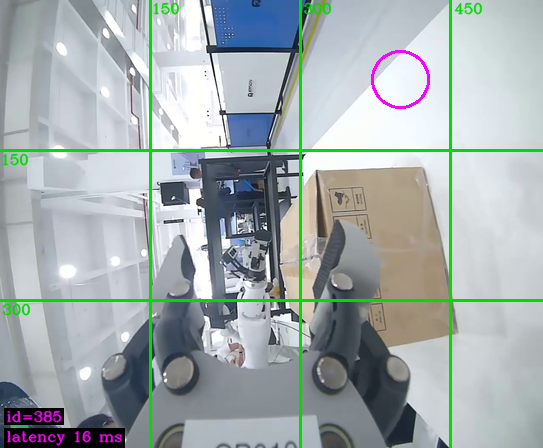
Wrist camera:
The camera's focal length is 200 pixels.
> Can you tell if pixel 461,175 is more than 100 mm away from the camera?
Yes.
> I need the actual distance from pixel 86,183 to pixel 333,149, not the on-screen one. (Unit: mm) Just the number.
4365
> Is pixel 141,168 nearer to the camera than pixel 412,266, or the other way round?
pixel 412,266
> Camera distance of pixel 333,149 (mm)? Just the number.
583
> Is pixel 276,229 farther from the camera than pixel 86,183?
No.
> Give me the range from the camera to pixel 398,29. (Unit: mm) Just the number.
1038
